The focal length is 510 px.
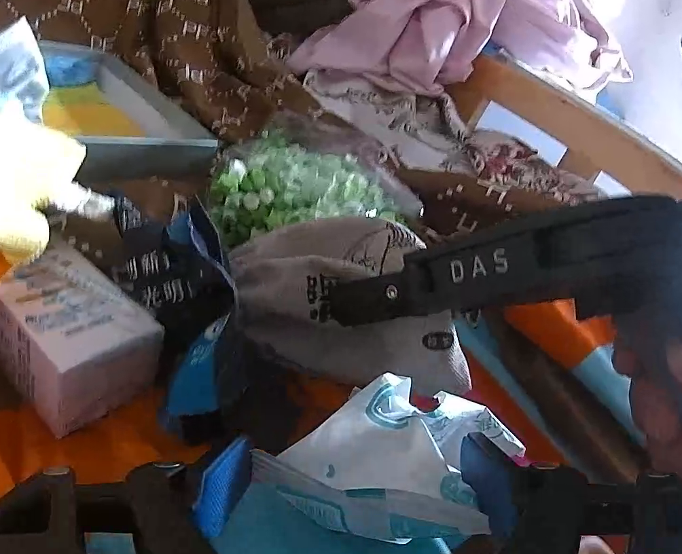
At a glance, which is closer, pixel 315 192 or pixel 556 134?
pixel 315 192

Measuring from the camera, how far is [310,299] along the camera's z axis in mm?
214

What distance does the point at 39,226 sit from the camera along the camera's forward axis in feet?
0.433

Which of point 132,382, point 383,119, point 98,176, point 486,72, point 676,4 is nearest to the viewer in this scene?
point 132,382

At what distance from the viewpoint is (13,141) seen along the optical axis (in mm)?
132

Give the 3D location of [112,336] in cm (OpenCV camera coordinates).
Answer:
(-8.6, 2.1, 17.6)

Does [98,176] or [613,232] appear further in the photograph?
[98,176]

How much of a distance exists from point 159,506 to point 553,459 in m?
0.224

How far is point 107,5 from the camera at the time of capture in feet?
1.726

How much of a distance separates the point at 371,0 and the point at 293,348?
0.586 meters

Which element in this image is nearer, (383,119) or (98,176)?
(98,176)

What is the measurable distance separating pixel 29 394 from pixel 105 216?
89 millimetres

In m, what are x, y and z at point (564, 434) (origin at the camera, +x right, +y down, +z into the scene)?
(0.124, 0.086, 0.253)

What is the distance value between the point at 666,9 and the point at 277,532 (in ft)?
10.339

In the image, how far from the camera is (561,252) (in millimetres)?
128

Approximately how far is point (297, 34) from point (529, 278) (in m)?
0.806

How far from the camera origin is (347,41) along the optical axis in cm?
64.1

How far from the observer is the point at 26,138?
14.4cm

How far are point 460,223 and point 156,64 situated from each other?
36.4 cm

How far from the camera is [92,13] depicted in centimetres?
50.9

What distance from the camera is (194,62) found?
1.644ft

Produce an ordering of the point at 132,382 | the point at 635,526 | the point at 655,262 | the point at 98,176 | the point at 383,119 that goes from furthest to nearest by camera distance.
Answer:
the point at 383,119 > the point at 98,176 > the point at 132,382 > the point at 655,262 > the point at 635,526

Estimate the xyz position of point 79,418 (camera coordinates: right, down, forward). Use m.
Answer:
(-0.098, 0.051, 0.167)
